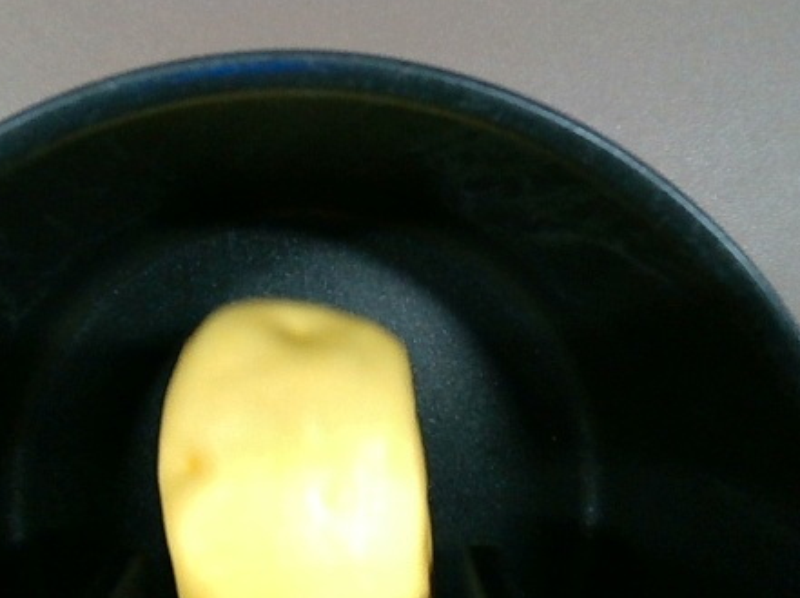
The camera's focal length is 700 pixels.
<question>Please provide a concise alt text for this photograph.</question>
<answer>A smooth yellow object resembling a potato lies inside a dark container on a greyish surface.</answer>
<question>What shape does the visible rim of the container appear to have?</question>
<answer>The visible rim forms a smooth, rounded arc, which suggests a circular shape.</answer>
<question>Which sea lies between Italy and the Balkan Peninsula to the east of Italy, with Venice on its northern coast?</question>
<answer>The Adriatic Sea lies between Italy and the Balkan Peninsula.</answer>
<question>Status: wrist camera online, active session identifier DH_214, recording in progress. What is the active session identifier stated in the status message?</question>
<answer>The active session identifier is DH_214.</answer>
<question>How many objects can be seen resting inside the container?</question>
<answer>One object.</answer>
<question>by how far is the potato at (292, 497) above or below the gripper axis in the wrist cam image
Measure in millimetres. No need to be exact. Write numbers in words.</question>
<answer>Twenty-nine millimetres up</answer>
